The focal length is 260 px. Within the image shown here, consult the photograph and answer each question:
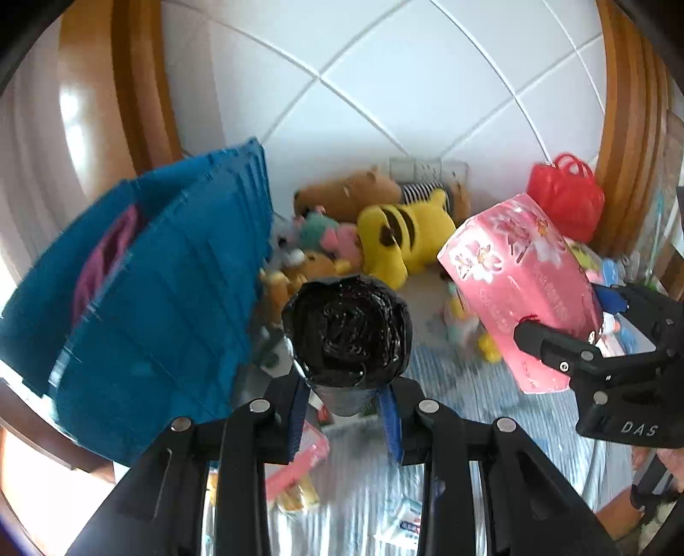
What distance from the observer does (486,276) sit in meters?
0.129

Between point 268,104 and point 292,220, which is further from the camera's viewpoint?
point 292,220

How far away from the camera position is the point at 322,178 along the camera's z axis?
74.2 centimetres

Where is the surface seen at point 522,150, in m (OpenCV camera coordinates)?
(0.604, -0.462, 0.627)

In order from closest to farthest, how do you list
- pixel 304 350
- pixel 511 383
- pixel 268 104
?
pixel 304 350 → pixel 511 383 → pixel 268 104

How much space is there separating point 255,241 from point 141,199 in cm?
42.3

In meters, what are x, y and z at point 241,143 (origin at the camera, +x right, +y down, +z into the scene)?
(-0.294, -0.431, 0.650)

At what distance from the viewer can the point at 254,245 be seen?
0.416m

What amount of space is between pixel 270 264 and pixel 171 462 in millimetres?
459

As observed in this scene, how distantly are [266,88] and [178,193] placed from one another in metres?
0.370

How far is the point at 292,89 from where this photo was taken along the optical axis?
55.1 cm

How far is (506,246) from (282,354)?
0.350m

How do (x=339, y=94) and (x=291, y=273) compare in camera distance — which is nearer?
(x=291, y=273)

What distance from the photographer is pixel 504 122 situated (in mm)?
575

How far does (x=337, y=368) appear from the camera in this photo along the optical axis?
7.4 centimetres

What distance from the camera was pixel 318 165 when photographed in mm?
712

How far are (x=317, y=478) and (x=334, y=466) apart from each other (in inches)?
1.17

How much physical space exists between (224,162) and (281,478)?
43.2 cm

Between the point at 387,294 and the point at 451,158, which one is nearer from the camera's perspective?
the point at 387,294

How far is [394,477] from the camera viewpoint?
284 mm

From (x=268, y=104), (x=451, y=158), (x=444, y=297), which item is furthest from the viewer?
(x=451, y=158)

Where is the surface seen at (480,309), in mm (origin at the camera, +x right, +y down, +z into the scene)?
(81, 11, 137)

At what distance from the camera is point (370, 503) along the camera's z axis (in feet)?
0.849
